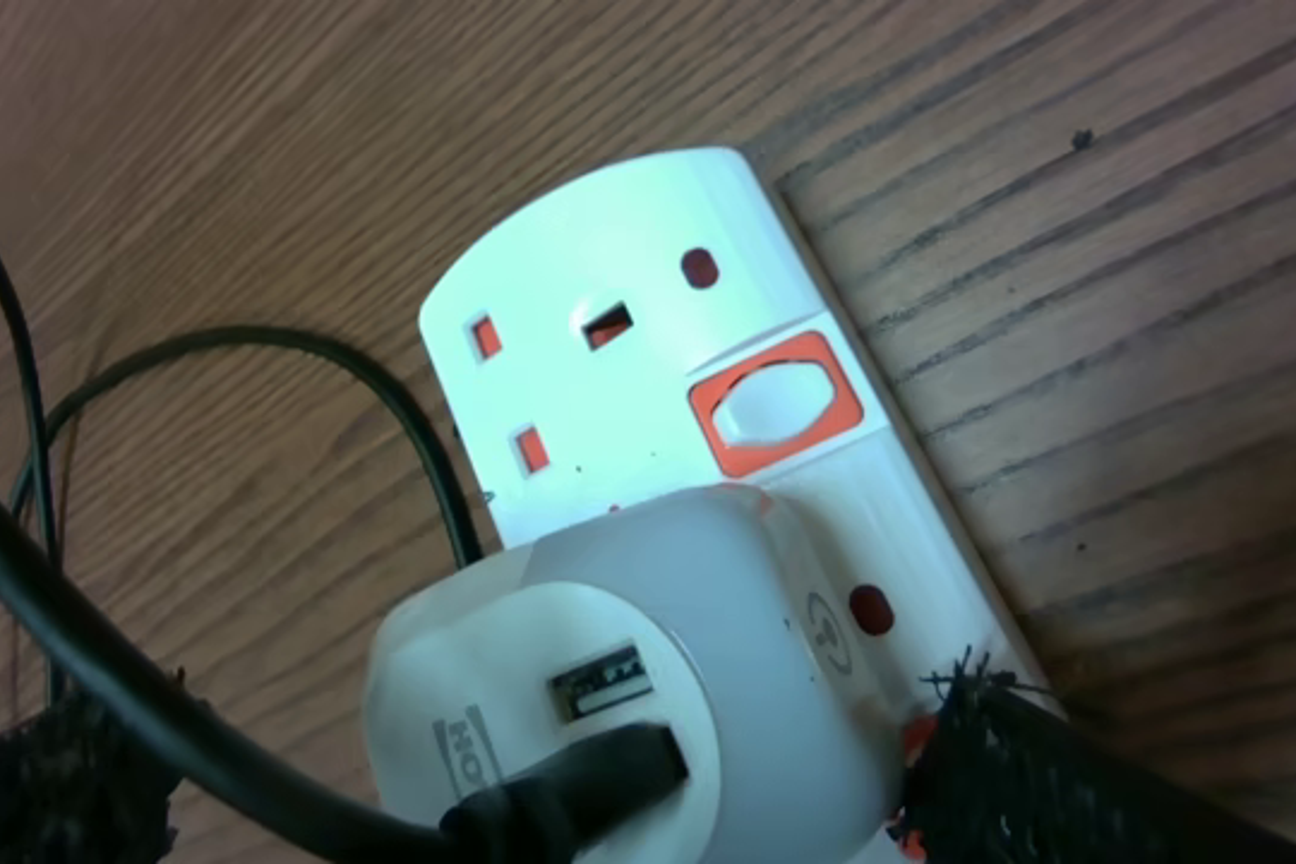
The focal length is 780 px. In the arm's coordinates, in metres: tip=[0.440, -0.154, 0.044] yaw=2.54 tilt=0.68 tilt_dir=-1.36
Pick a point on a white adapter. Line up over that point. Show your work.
White adapter: pixel (594, 661)
Where the gripper would land: (560, 714)
Error right in the image ≈ 0.007 m
Error up in the image ≈ 0.008 m
Image right, in the arm's axes = (cos(yaw), sin(yaw)) = (cos(2.54), sin(2.54)) = (-0.824, 0.566)
Image up, in the arm's axes = (-sin(yaw), cos(yaw)) = (-0.566, -0.824)
Move = error right × image right + error up × image up = 0.007 × (-0.824, 0.566) + 0.008 × (-0.566, -0.824) = (-0.010, -0.003) m
Goal = tip + move = (0.440, -0.154) + (-0.010, -0.003) = (0.430, -0.157) m
Distance to move = √((-0.010)² + (-0.003)²) = 0.010 m
Lined up to begin with (within 0.02 m)? 0.010 < 0.02, so yes
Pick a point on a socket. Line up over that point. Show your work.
Socket: pixel (627, 286)
Where the gripper would land: (560, 714)
Error right in the image ≈ -0.006 m, ignoring height (the point only appears right of the landing spot because of the viewpoint)
Error up in the image ≈ 0.059 m
Image right, in the arm's axes = (cos(yaw), sin(yaw)) = (cos(2.54), sin(2.54)) = (-0.824, 0.566)
Image up, in the arm's axes = (-sin(yaw), cos(yaw)) = (-0.566, -0.824)
Move = error right × image right + error up × image up = -0.006 × (-0.824, 0.566) + 0.059 × (-0.566, -0.824) = (-0.028, -0.052) m
Goal = tip + move = (0.440, -0.154) + (-0.028, -0.052) = (0.412, -0.206) m
Distance to move = √((-0.028)² + (-0.052)²) = 0.059 m
Lined up to begin with (within 0.02 m)? 0.059 ≥ 0.02, so no
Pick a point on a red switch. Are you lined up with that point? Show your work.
Red switch: pixel (922, 735)
Where the gripper would land: (560, 714)
Error right in the image ≈ 0.037 m
Error up in the image ≈ -0.005 m
Image right, in the arm's axes = (cos(yaw), sin(yaw)) = (cos(2.54), sin(2.54)) = (-0.824, 0.566)
Image up, in the arm's axes = (-sin(yaw), cos(yaw)) = (-0.566, -0.824)
Move = error right × image right + error up × image up = 0.037 × (-0.824, 0.566) + (-0.005) × (-0.566, -0.824) = (-0.028, 0.025) m
Goal = tip + move = (0.440, -0.154) + (-0.028, 0.025) = (0.412, -0.129) m
Distance to move = √((-0.028)² + 0.025²) = 0.038 m
Lined up (within 0.02 m)? 0.038 ≥ 0.02, so no
